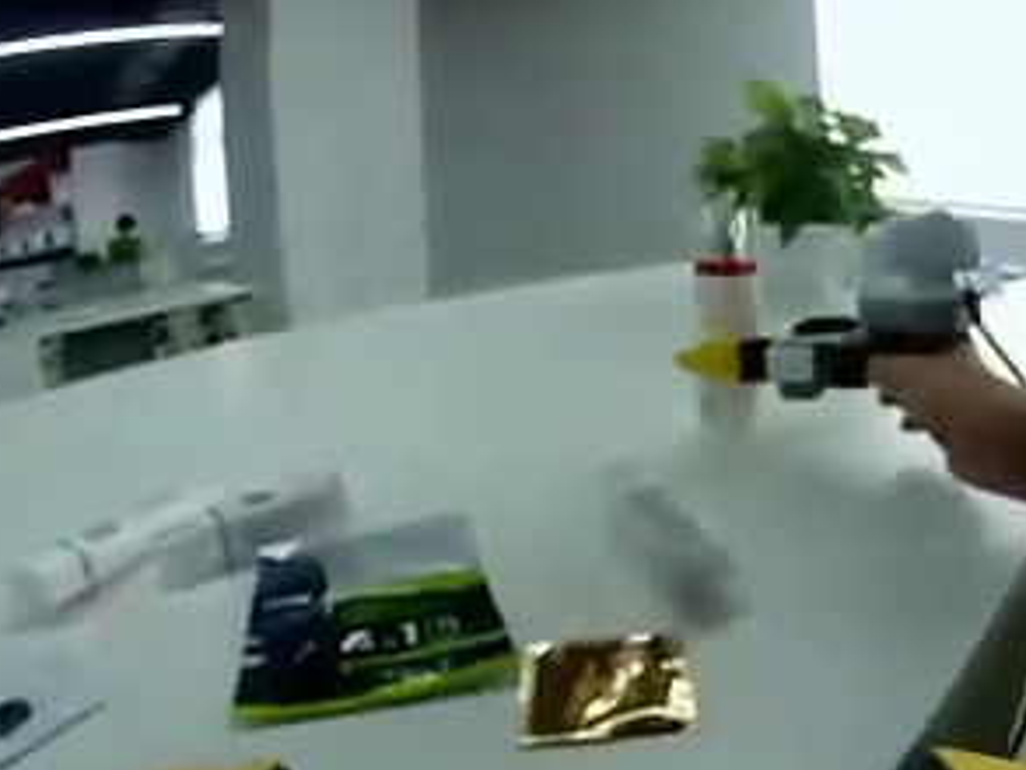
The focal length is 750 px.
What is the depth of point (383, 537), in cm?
39.9
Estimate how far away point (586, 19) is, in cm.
300.0
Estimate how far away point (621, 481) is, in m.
0.469
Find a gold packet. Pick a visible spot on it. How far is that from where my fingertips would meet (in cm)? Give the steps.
Where the fingertips would meet: at (579, 719), depth ~ 12.4 cm
Gold packet: at (586, 687), depth ~ 26.9 cm
Forward = object depth - fingertip depth = 26.9 - 12.4 = 14.5 cm
Right of the fingertips ~ 0.0 cm
Down from the fingertips ~ 4.6 cm
Distance = sqrt(forward**2 + right**2 + down**2) = sqrt(14.5**2 + 0.0**2 + 4.6**2) = 15.2 cm
